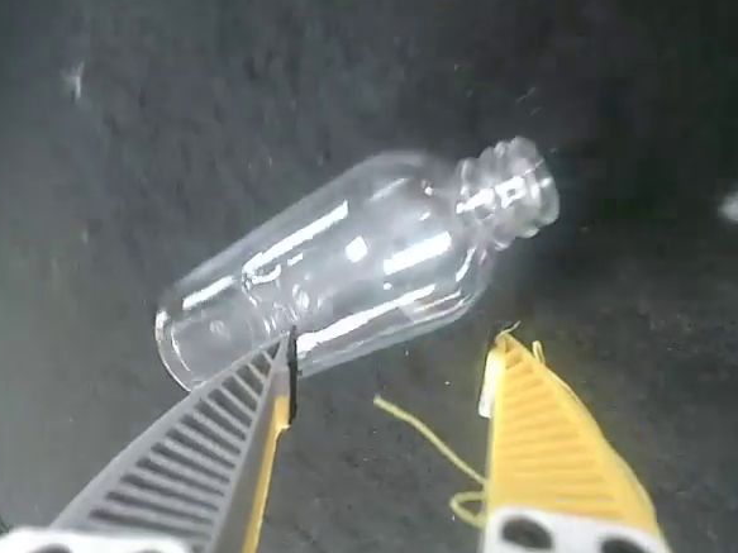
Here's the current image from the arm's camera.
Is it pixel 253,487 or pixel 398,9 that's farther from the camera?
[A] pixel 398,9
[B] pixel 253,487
[A] pixel 398,9

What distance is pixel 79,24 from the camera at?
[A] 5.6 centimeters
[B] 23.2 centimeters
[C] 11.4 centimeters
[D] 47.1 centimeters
[B] 23.2 centimeters

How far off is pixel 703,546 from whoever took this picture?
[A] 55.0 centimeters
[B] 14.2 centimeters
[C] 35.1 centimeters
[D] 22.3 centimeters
[B] 14.2 centimeters

